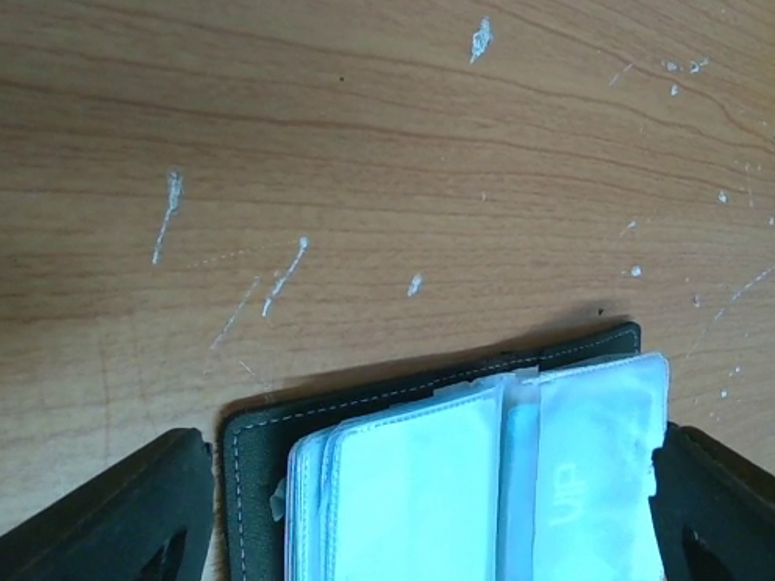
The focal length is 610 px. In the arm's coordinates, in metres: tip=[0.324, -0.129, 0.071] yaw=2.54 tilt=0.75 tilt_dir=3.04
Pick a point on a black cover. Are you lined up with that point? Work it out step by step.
Black cover: at (258, 436)
Going straight down, the gripper lands at: (267, 373)
Gap right in the picture ≈ -0.005 m
Gap up in the picture ≈ -0.013 m
Picture right, in the arm's axes = (cos(yaw), sin(yaw)) = (cos(2.54), sin(2.54)) = (-0.824, 0.566)
Picture up, in the arm's axes = (-sin(yaw), cos(yaw)) = (-0.566, -0.824)
Move = gap right × picture right + gap up × picture up = -0.005 × (-0.824, 0.566) + (-0.013) × (-0.566, -0.824) = (0.011, 0.008) m
New position = tip + move = (0.324, -0.129) + (0.011, 0.008) = (0.335, -0.121) m
Length of the move = √(0.011² + 0.008²) = 0.014 m
Lined up (within 0.02 m)? 0.014 < 0.02, so yes
